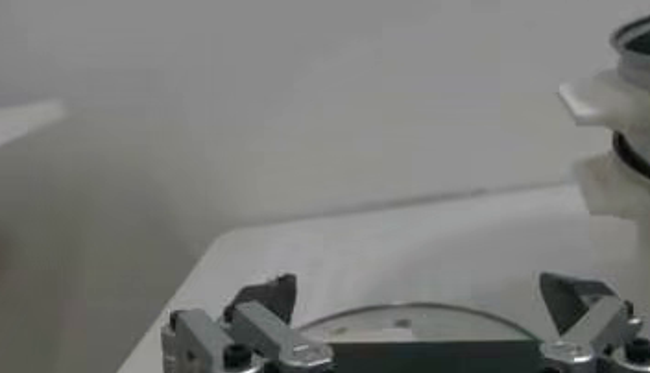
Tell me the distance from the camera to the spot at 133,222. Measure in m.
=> 0.838
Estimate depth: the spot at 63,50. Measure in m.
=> 0.765
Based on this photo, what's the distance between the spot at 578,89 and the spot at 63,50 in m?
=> 0.634
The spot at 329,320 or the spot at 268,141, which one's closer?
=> spot at 329,320
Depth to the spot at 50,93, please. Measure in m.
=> 0.787
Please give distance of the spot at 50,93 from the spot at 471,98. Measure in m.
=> 0.522
